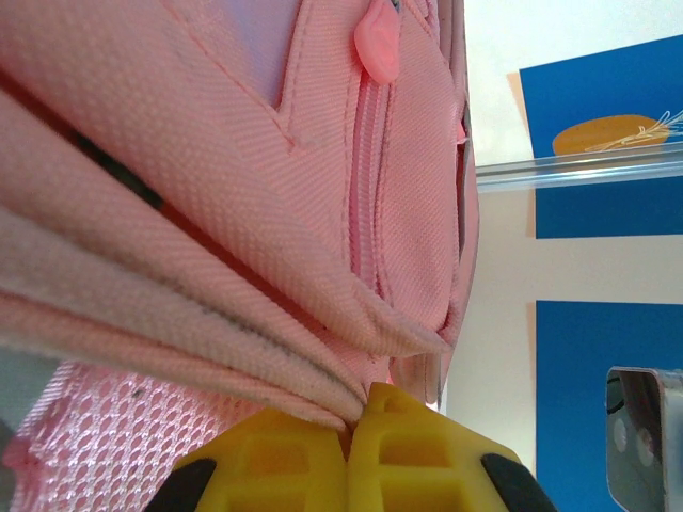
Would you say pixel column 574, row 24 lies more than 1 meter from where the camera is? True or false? False.
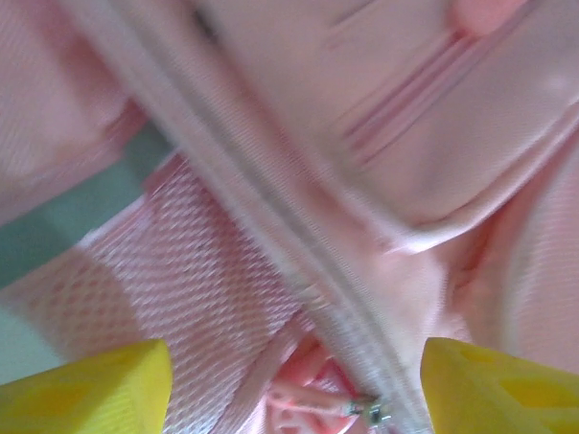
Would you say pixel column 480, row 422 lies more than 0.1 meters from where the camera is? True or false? False.
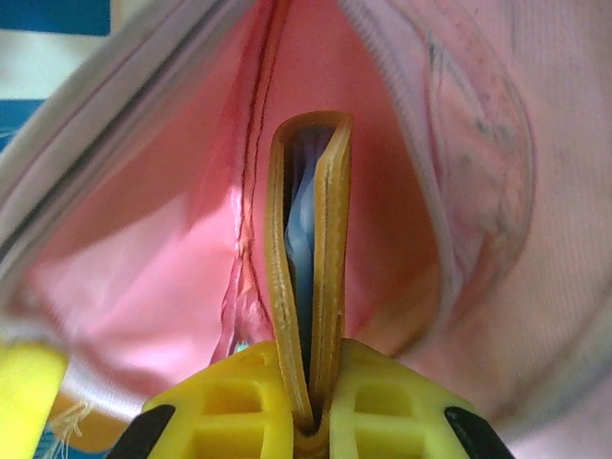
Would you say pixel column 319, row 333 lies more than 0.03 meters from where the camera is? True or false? True.
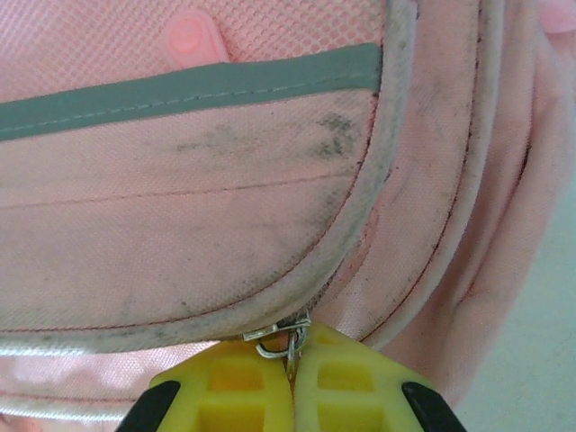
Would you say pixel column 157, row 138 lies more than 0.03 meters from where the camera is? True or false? True.
